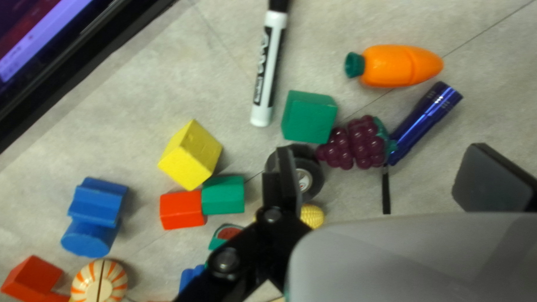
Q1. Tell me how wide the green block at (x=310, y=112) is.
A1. ~4.4 cm

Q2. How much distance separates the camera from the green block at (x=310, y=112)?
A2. ~25.5 cm

